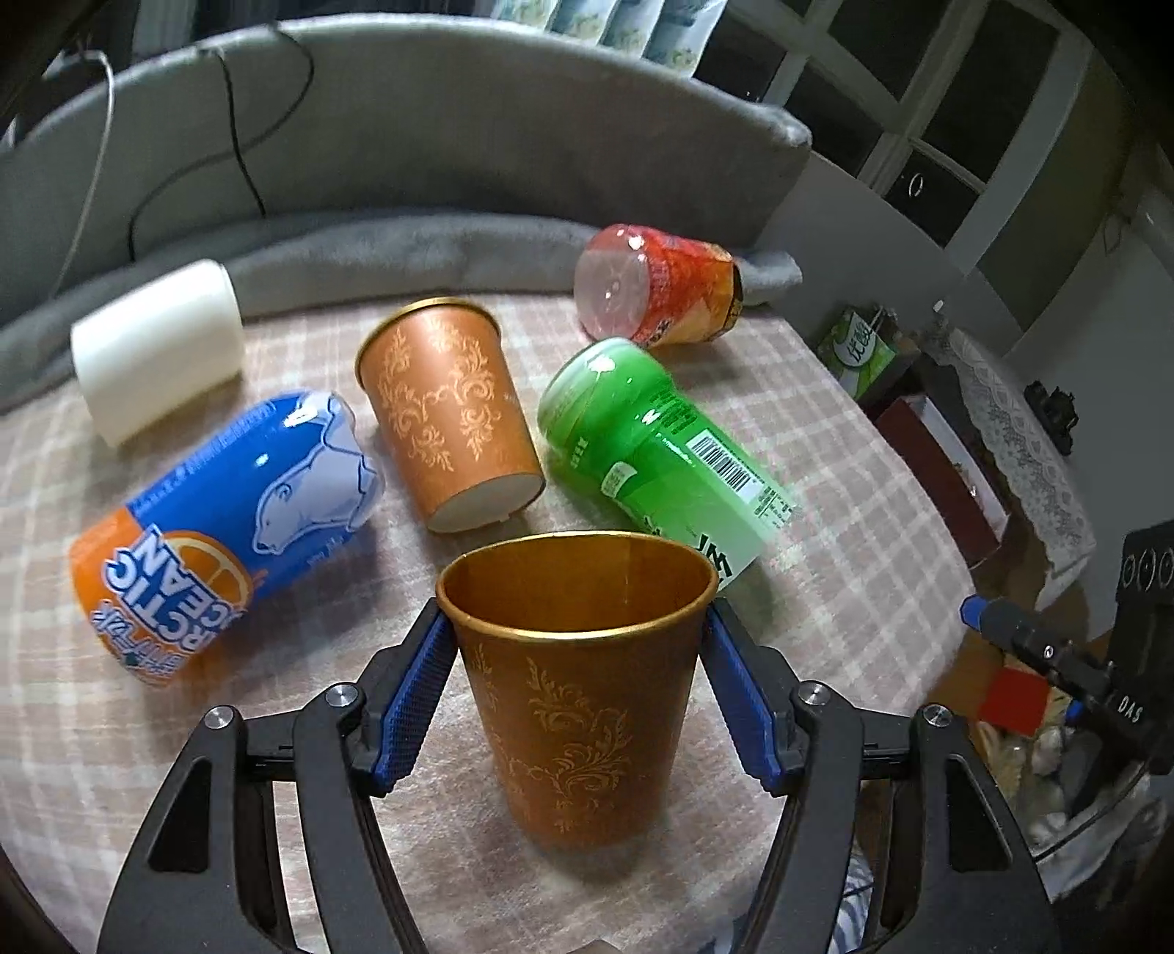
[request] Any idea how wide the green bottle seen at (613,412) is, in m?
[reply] 0.055 metres
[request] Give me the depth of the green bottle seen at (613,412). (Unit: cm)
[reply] 18.7 centimetres
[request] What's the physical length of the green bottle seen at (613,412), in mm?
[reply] 115 millimetres
